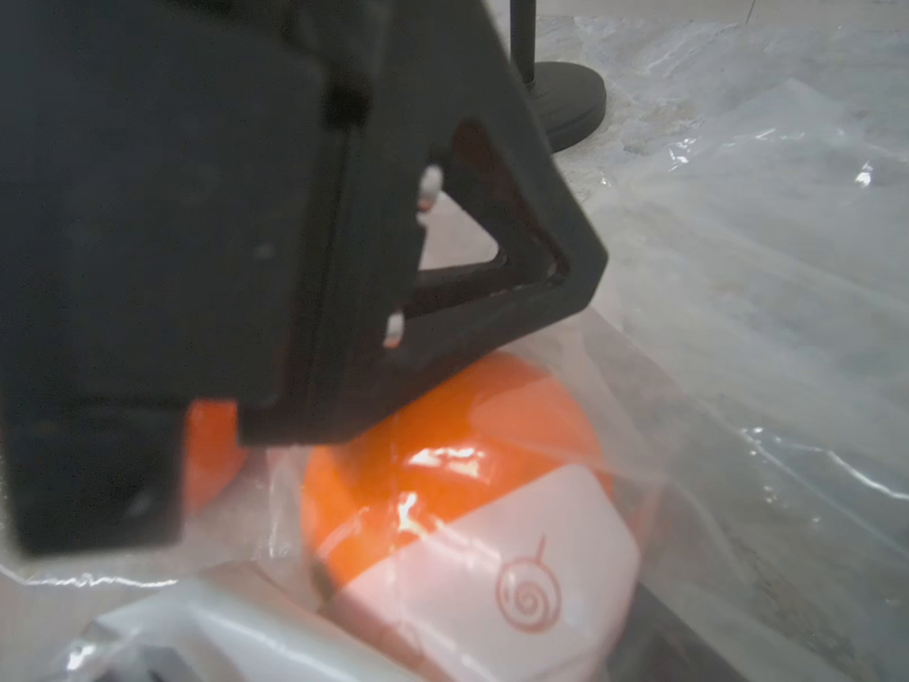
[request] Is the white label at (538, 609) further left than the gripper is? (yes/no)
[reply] no
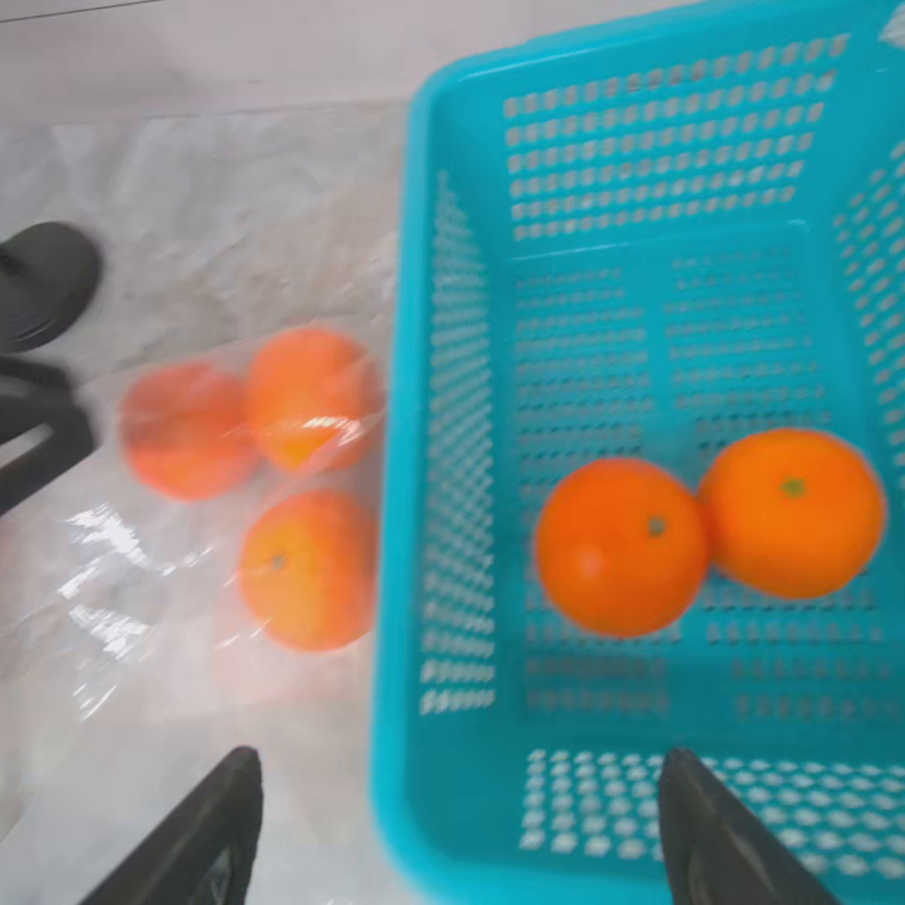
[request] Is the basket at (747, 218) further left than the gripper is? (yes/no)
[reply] no
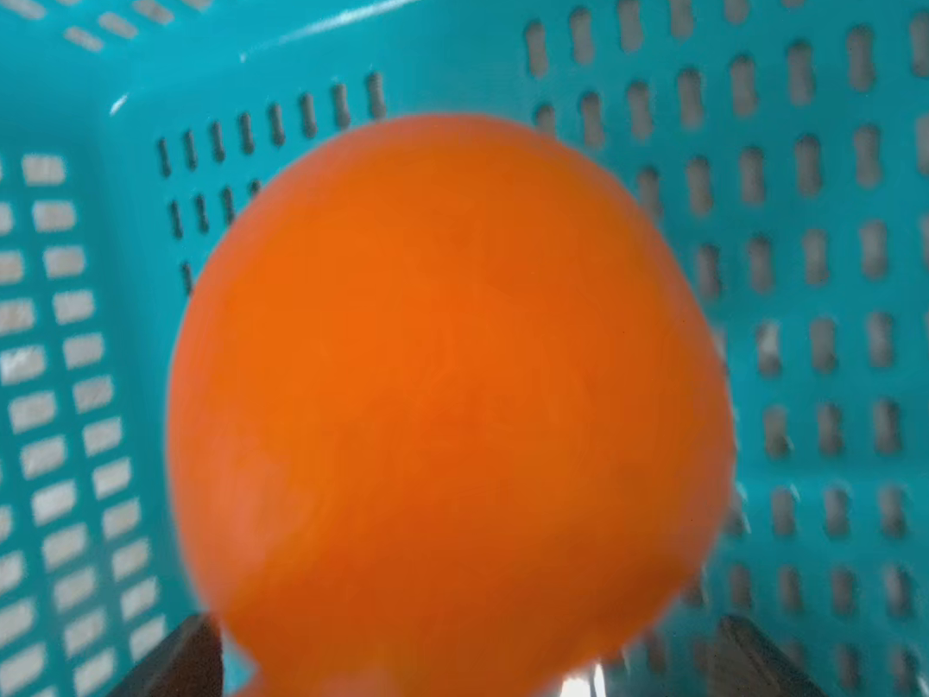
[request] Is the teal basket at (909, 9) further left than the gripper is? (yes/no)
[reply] no
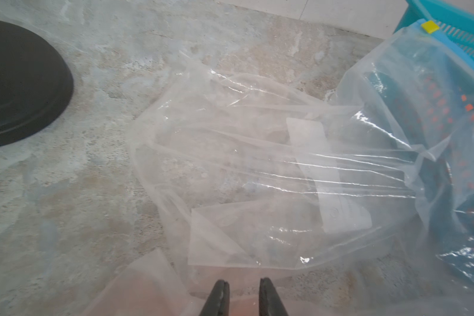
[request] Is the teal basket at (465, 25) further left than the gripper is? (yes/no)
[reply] no
